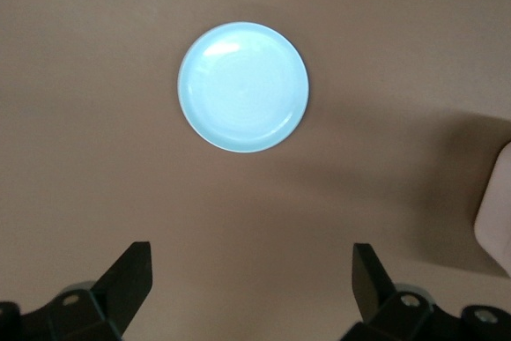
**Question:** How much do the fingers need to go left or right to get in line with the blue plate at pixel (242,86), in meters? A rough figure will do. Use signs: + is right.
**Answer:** -0.04

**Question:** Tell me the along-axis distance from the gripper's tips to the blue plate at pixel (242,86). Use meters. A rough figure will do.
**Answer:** 0.35

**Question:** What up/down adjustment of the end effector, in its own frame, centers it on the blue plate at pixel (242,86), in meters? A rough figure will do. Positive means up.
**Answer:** 0.10

